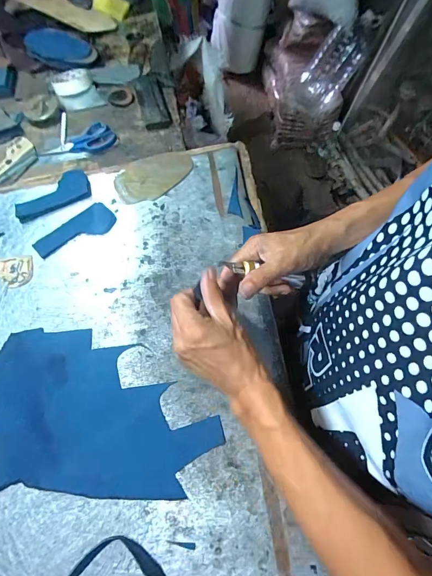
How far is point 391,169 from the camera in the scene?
160.8cm

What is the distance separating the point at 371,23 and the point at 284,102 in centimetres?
45.1

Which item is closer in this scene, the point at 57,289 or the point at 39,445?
the point at 39,445

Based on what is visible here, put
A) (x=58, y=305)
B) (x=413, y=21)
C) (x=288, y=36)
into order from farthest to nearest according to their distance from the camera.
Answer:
(x=288, y=36), (x=413, y=21), (x=58, y=305)

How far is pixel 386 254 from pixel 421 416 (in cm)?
14.7

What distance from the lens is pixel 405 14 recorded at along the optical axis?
1.336 metres

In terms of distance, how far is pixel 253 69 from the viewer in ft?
6.762

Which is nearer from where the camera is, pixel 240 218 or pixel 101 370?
pixel 101 370

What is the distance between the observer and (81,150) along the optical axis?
27.51 inches

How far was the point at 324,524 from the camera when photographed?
258mm

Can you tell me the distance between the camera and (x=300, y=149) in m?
1.732

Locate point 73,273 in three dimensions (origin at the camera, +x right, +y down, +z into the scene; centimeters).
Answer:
(-23.4, -2.4, 56.7)

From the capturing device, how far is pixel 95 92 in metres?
0.774

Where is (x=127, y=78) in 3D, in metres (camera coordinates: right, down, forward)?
(-0.209, -0.497, 0.821)

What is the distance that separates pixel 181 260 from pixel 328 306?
10.23 inches

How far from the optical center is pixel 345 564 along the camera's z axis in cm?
24.3

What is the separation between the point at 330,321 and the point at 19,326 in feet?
1.511

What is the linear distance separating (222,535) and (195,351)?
24.9cm

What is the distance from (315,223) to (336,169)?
4.945 ft

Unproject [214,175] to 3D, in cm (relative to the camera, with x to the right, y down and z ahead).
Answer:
(-0.3, -20.1, 61.0)

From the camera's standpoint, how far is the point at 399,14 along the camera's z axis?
4.392 ft

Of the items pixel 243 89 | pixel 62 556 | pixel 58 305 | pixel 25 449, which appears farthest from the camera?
pixel 243 89
